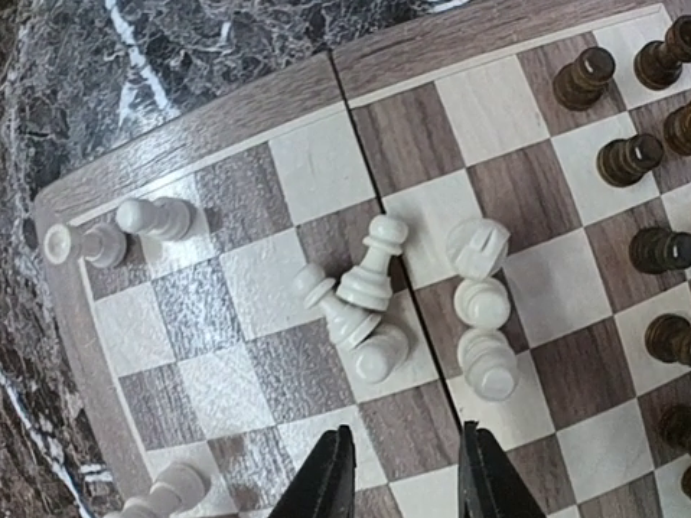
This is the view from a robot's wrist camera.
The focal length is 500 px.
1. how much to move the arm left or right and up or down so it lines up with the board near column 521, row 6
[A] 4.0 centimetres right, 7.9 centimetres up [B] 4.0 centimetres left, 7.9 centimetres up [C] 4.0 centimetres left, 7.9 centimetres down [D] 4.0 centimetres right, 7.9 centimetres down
A
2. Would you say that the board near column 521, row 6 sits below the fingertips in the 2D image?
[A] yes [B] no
B
